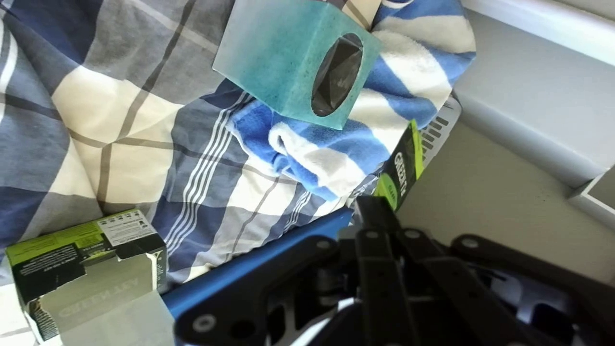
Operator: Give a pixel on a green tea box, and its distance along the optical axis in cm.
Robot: (86,277), 37.4 centimeters
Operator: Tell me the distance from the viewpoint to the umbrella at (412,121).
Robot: I'd need a view that shows the umbrella, and this one doesn't.
